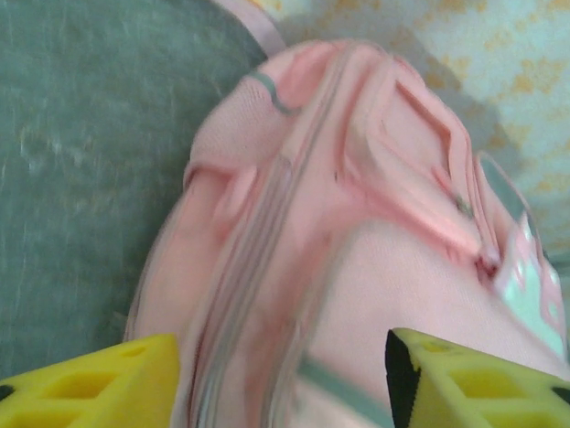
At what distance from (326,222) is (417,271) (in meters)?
0.06

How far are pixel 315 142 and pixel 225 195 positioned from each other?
0.06 metres

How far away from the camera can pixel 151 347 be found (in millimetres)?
81

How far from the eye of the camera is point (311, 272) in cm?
17.5

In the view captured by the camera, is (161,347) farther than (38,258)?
No

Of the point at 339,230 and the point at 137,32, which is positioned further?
the point at 137,32

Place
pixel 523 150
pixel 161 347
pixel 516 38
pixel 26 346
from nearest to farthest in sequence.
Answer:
pixel 161 347
pixel 26 346
pixel 516 38
pixel 523 150

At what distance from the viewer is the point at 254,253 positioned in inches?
6.92

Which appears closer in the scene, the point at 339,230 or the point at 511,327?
the point at 339,230

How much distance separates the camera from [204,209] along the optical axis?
0.20 meters

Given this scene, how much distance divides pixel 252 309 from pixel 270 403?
40 mm

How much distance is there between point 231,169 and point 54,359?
0.457ft

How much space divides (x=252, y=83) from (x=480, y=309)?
0.20m

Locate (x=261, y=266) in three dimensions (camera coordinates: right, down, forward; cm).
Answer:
(-1.2, 2.5, 17.3)

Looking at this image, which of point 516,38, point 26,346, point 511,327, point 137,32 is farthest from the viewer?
point 516,38

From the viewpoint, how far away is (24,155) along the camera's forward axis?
0.677ft

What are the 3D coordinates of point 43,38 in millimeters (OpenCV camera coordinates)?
(-161, -117, 234)

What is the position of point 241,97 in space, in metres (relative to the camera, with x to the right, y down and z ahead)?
(-0.029, -0.078, 0.240)

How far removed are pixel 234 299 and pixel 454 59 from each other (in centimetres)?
35.8

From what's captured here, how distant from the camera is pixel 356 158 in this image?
0.687 ft

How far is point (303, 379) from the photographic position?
14.5cm

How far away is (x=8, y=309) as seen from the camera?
0.18 meters

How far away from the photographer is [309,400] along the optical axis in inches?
5.62
